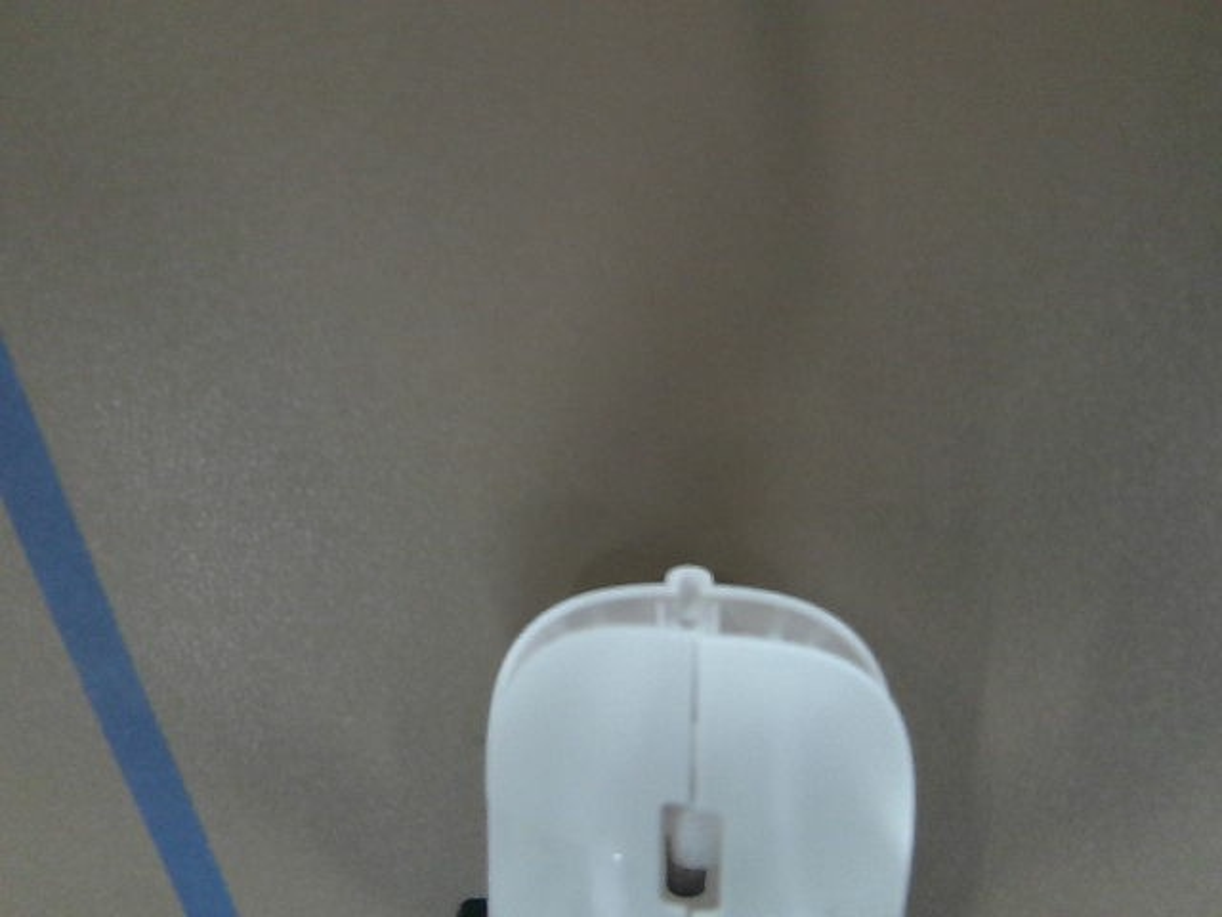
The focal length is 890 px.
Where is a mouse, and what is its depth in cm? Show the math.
Location: (695, 767)
Endpoints: (485, 741), (909, 741)
Span in the image = 909 - 485 = 424 px
True span: about 6.1 cm
Depth = focal length * true span / span in the image = 890 * 6.1 / 424 = 12.8 cm
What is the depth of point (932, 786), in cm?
14.0
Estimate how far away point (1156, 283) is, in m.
0.108
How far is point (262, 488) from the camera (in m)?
0.128
